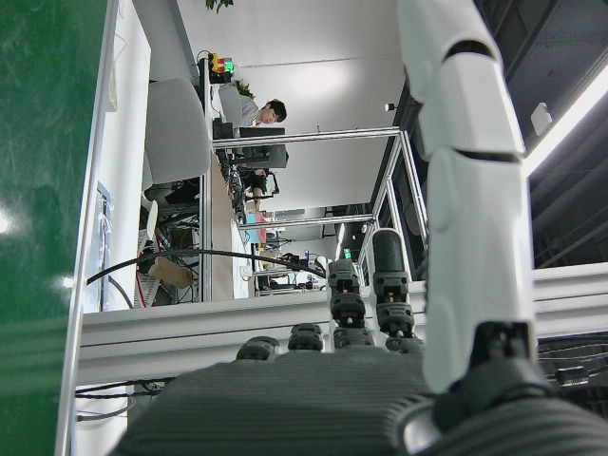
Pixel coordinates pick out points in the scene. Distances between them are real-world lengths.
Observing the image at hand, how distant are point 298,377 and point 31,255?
0.764ft

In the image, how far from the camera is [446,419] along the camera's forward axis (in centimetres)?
7.1

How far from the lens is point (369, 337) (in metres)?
0.20

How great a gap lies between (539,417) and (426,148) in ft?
0.16

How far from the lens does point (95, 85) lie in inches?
14.42

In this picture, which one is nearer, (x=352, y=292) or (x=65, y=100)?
(x=352, y=292)

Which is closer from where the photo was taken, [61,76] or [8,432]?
[8,432]

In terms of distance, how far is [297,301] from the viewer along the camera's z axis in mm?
415

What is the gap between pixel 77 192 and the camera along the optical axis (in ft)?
1.06

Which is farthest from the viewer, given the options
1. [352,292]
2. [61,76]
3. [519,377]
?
[61,76]

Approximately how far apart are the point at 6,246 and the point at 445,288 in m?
0.24

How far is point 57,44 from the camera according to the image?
1.011 ft

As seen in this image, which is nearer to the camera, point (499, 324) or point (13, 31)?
point (499, 324)

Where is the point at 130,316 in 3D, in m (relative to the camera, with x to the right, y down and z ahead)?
(-0.151, 0.074, 0.382)

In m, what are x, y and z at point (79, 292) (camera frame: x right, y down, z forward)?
(-0.176, 0.047, 0.342)

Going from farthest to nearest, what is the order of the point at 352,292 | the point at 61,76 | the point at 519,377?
the point at 61,76
the point at 352,292
the point at 519,377

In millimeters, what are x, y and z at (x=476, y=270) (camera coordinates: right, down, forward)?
(27, 6, 70)

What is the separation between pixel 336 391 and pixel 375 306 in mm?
145

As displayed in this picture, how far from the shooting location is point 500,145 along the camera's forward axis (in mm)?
74

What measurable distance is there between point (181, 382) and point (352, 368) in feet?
0.11

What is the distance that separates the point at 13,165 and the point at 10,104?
0.119ft

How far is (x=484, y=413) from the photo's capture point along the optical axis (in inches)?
2.53

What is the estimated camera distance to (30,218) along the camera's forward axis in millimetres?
256
